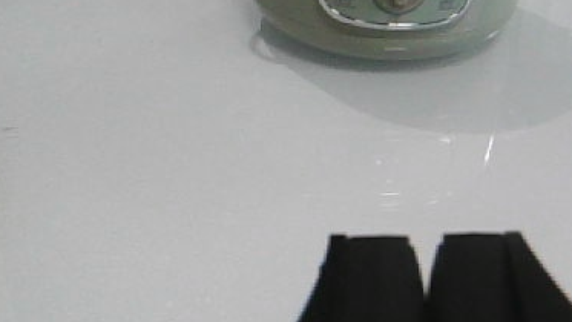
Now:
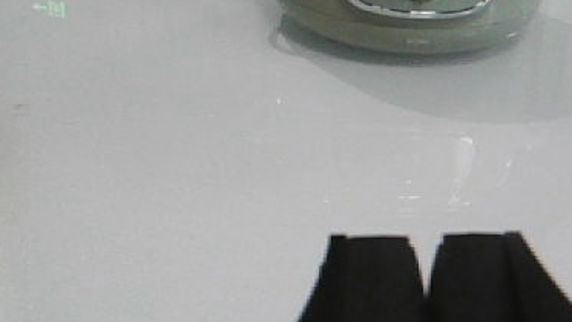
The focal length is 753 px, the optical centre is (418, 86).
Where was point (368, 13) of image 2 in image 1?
[347, 25]
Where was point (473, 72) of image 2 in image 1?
[450, 78]
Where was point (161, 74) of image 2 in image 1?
[145, 88]
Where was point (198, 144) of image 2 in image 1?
[183, 167]
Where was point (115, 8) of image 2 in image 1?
[96, 13]
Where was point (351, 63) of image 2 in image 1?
[331, 70]
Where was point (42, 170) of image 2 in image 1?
[32, 201]
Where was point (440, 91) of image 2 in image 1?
[418, 99]
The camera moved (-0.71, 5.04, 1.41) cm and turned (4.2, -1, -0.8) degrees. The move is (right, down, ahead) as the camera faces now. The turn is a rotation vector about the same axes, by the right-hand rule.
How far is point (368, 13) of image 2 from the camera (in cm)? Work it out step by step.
Same point in image 1: (347, 25)
Lens distortion: small
Without the rotation = (347, 25) rotated by (-4.2, 1, 0.8) degrees = (361, 79)
Parallax in y = 79 - 13 = 66 px
Pixels from centre = 79 - 86 = -7 px
Depth = (focal length * move down - pixels from centre * move ahead) / parallax = (753 * 5.04 - (-7) * 1.41) / 66 = (3795.12 - (-9.87)) / 66 = 3804.99 / 66 = 57.7 cm
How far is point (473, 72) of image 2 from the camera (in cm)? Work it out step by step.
Same point in image 1: (450, 78)
Lens distortion: small
Without the rotation = (450, 78) rotated by (-4.2, 1, 0.8) degrees = (463, 134)
Parallax in y = 134 - 72 = 62 px
Pixels from centre = 134 - 86 = 48 px
Depth = (focal length * move down - pixels from centre * move ahead) / parallax = (753 * 5.04 - 48 * 1.41) / 62 = (3795.12 - 67.68) / 62 = 3727.44 / 62 = 60.1 cm
